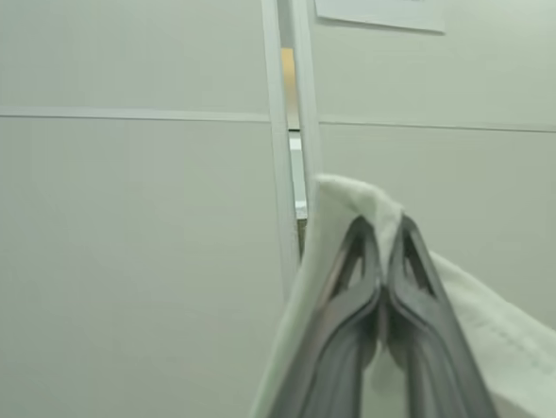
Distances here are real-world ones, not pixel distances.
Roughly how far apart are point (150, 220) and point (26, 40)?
375 mm

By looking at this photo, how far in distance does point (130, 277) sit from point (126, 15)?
472 mm

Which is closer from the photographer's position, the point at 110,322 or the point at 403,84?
the point at 110,322

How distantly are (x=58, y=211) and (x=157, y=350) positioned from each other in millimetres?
257

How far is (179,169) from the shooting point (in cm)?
80.1

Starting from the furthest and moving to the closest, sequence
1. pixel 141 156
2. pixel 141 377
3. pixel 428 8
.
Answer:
pixel 428 8 > pixel 141 156 > pixel 141 377

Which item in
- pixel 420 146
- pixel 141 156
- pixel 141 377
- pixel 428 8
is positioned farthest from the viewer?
pixel 428 8

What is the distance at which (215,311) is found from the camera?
0.743 metres

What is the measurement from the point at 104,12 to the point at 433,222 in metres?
0.706

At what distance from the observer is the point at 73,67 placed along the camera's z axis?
32.70 inches

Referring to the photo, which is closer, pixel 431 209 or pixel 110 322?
pixel 110 322

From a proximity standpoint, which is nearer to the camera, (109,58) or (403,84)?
(109,58)

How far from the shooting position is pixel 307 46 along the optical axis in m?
0.910

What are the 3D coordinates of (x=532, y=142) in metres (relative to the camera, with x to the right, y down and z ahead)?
(0.557, -0.148, 0.926)

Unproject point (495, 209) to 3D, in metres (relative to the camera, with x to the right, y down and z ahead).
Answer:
(0.436, 0.001, 0.866)

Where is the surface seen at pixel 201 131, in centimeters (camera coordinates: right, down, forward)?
(-12.7, -13.3, 82.6)

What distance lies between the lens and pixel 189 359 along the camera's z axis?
0.719 meters

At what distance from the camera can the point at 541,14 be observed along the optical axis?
1045mm

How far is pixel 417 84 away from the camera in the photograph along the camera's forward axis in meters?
0.926

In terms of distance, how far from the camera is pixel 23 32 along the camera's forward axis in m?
0.838

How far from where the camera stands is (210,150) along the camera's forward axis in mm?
818

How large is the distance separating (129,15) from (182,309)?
1.750 feet

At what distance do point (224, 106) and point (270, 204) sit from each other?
0.652ft
